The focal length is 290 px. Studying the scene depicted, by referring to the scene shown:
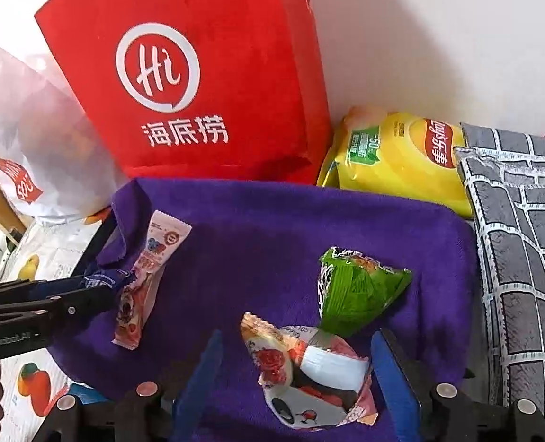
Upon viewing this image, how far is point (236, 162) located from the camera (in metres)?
0.26

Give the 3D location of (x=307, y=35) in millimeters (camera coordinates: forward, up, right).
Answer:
(191, 145, 23)

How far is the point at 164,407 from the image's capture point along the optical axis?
64mm

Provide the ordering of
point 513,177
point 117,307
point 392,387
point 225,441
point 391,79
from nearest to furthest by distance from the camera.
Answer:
1. point 392,387
2. point 225,441
3. point 513,177
4. point 117,307
5. point 391,79

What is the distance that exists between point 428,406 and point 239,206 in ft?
0.76

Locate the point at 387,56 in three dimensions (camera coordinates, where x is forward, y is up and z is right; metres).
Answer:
(0.244, 0.169, 0.109)

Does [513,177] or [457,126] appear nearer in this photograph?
[513,177]

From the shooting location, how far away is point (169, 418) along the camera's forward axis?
62mm

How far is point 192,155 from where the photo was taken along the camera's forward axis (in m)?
0.27

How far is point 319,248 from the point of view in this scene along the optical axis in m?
0.23

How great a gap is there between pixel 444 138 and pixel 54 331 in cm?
34.6

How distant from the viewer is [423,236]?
20.3cm

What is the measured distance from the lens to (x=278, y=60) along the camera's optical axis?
169mm

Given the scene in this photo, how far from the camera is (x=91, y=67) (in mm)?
200

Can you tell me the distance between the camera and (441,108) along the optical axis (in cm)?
26.3

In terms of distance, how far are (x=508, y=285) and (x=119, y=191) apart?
0.37m

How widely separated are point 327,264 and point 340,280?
0.01 meters

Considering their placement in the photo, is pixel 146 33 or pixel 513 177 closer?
pixel 146 33

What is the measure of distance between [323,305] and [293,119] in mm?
132

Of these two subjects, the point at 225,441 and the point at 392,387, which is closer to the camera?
the point at 392,387

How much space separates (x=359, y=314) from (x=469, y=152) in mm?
162

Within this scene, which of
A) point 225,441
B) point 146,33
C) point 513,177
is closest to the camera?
point 225,441

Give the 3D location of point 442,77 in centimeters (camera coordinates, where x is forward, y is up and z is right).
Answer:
(23.8, 15.6, 16.8)
